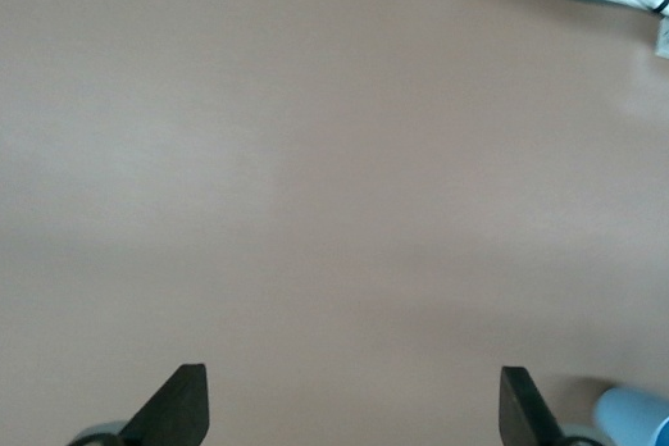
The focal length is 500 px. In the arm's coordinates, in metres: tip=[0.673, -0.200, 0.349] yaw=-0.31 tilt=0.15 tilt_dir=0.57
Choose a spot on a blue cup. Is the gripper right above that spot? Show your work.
Blue cup: at (652, 427)
Spot straight below the gripper: (342, 280)
Offset right in the picture ≈ 0.275 m
Offset up in the picture ≈ -0.132 m
Picture right, in the arm's axes = (cos(yaw), sin(yaw)) = (cos(-0.31), sin(-0.31)) = (0.952, -0.305)
Picture up, in the arm's axes = (-sin(yaw), cos(yaw)) = (0.305, 0.952)
Move = offset right * picture right + offset up * picture up = 0.275 * (0.952, -0.305) + (-0.132) * (0.305, 0.952) = (0.222, -0.210) m
Target = tip + move = (0.673, -0.200) + (0.222, -0.210) = (0.895, -0.410) m
Length of the move = sqrt(0.222^2 + (-0.210)^2) = 0.306 m
Lined up (within 0.02 m)? 0.306 >= 0.02, so no
